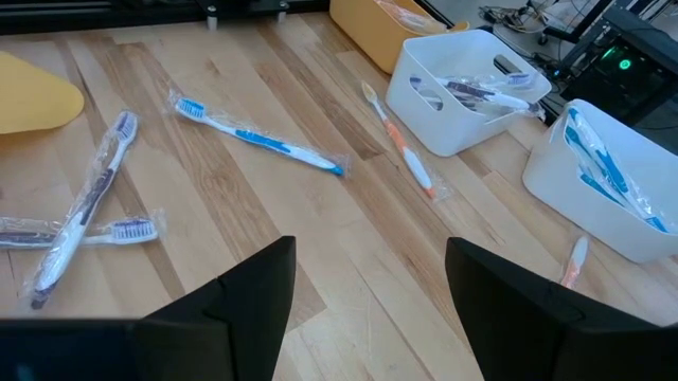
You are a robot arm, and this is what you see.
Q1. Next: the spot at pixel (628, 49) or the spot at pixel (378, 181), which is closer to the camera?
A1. spot at pixel (378, 181)

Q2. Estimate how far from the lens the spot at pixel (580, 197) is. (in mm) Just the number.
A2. 409

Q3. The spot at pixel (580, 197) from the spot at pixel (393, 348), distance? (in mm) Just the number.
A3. 301

